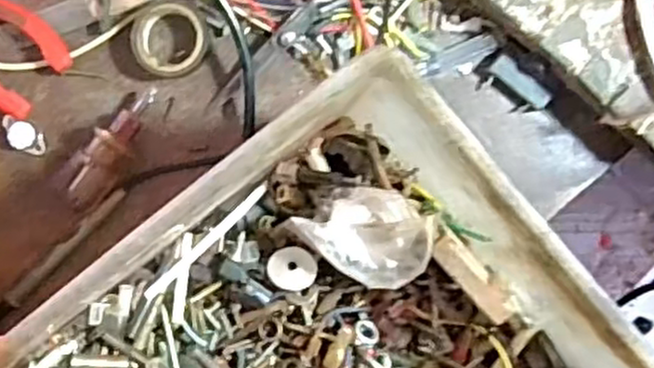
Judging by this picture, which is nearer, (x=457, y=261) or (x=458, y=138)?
(x=458, y=138)

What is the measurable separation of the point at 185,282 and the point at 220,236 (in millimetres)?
30

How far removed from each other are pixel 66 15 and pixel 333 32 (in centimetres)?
15.6

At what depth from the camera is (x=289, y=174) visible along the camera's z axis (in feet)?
1.173

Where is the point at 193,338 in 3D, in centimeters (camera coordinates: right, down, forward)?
(-6.6, 7.6, 35.3)

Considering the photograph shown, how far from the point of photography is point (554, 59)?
1.305ft

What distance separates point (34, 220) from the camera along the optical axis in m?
0.413

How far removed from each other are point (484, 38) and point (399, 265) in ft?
0.503

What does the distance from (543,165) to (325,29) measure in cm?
14.2

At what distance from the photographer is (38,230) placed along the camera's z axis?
413 mm

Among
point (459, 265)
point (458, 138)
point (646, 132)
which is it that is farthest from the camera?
point (646, 132)

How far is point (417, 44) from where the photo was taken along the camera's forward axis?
0.415 meters

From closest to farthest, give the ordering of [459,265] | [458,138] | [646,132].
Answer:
[458,138] → [459,265] → [646,132]

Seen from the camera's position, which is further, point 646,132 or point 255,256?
point 646,132

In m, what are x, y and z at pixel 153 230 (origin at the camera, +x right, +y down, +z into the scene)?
(-0.067, 0.018, 0.274)

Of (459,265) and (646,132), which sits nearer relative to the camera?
(459,265)

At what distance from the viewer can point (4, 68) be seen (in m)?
0.404

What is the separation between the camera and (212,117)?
418 millimetres

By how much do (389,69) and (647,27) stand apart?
177 millimetres

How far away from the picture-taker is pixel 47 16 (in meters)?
0.399

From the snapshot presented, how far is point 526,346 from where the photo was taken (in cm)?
37.5

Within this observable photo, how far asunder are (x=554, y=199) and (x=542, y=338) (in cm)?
9.5

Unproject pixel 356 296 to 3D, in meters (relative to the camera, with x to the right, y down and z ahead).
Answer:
(0.012, 0.053, 0.357)
